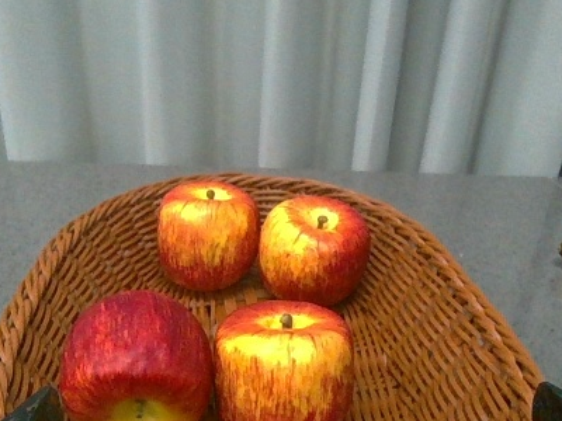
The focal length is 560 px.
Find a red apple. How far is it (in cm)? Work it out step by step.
Location: (207, 230)
Edge pixels: (208, 181), (208, 291)
Apparent size = 291 - 181 = 110 px
True size ≈ 7.6 cm
Distance = focal length × true size / apparent size = 560 × 7.6 / 110 = 38.7 cm
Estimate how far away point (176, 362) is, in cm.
23.5
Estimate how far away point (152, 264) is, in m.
0.405
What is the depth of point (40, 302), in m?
0.292
